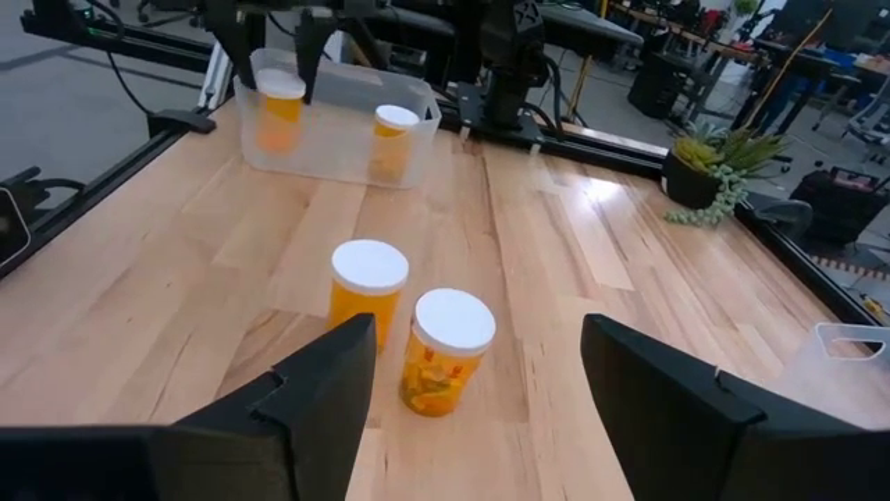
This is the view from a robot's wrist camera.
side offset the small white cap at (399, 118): 5.4 cm left
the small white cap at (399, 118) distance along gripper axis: 37.1 cm
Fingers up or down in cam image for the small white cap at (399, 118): Up
